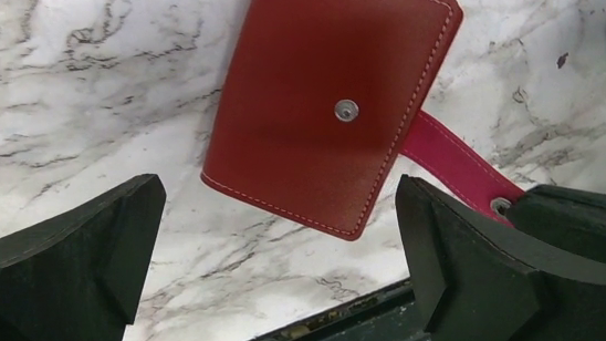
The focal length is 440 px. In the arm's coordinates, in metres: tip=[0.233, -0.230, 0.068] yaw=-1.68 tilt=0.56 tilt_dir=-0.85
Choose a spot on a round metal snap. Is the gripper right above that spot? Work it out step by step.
Round metal snap: at (346, 109)
Where the gripper would land: (250, 144)
Error right in the picture: about 0.034 m
Error up in the picture: about 0.016 m
Picture right, in the arm's axes = (cos(yaw), sin(yaw)) = (cos(-1.68), sin(-1.68)) = (-0.109, -0.994)
Picture up, in the arm's axes = (-sin(yaw), cos(yaw)) = (0.994, -0.109)
Move = error right * picture right + error up * picture up = 0.034 * (-0.109, -0.994) + 0.016 * (0.994, -0.109) = (0.012, -0.036) m
Goal = tip + move = (0.233, -0.230) + (0.012, -0.036) = (0.245, -0.266) m
Length of the move = sqrt(0.012^2 + (-0.036)^2) = 0.038 m
Lined up (within 0.02 m)? 0.038 >= 0.02, so no
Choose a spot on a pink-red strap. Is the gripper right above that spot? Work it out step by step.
Pink-red strap: at (430, 145)
Where the gripper would land: (250, 144)
Error right in the picture: about 0.062 m
Error up in the picture: about 0.004 m
Picture right, in the arm's axes = (cos(yaw), sin(yaw)) = (cos(-1.68), sin(-1.68)) = (-0.109, -0.994)
Picture up, in the arm's axes = (-sin(yaw), cos(yaw)) = (0.994, -0.109)
Move = error right * picture right + error up * picture up = 0.062 * (-0.109, -0.994) + 0.004 * (0.994, -0.109) = (-0.003, -0.062) m
Goal = tip + move = (0.233, -0.230) + (-0.003, -0.062) = (0.230, -0.292) m
Length of the move = sqrt((-0.003)^2 + (-0.062)^2) = 0.062 m
Lined up (within 0.02 m)? 0.062 >= 0.02, so no
